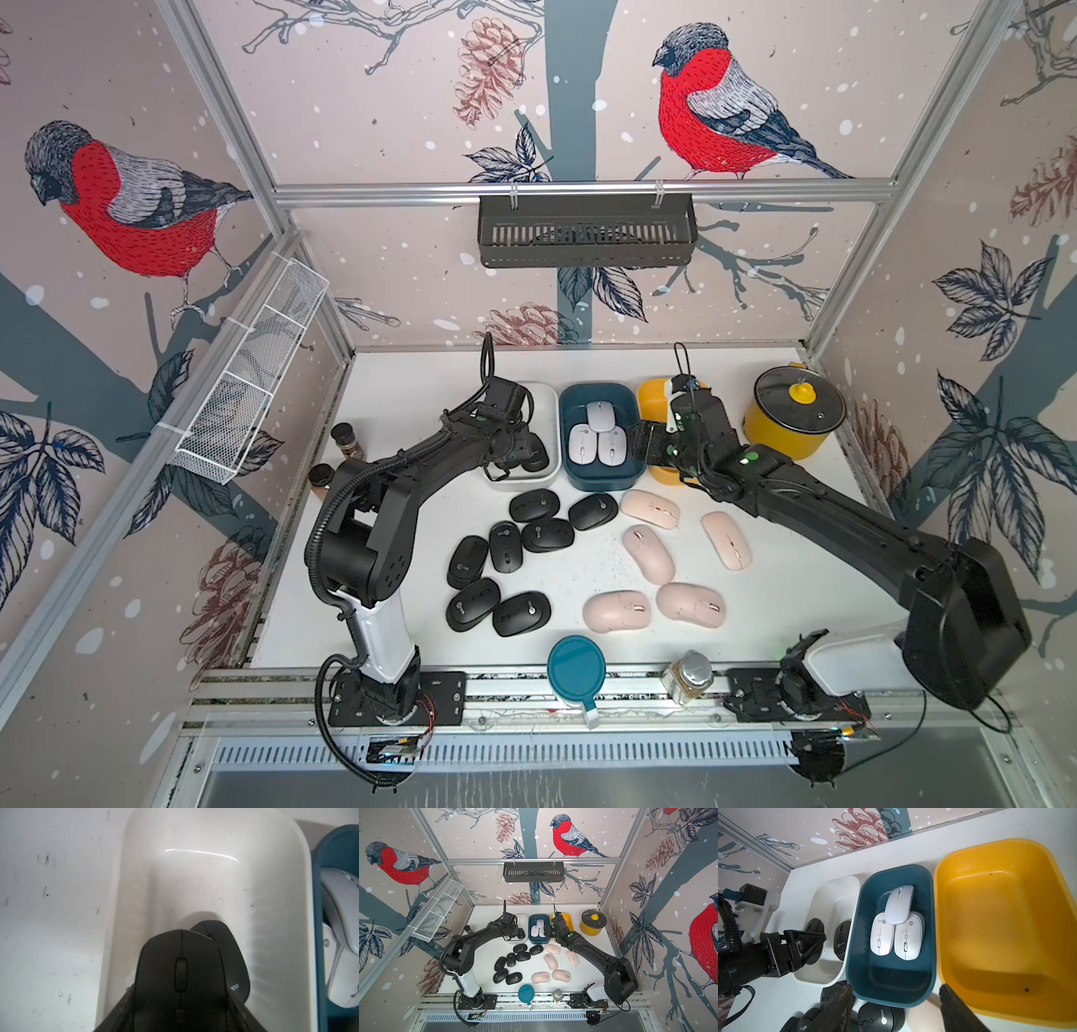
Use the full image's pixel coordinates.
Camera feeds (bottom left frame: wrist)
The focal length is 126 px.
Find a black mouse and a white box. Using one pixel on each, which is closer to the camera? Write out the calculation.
Black mouse: at (180, 972), depth ~ 7.2 cm
White box: at (272, 904), depth ~ 13.8 cm
Compare the depths: 7.2 < 13.8
Closer: black mouse
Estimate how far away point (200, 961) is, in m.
0.08
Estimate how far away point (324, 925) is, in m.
0.14
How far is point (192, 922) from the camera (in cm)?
16.0
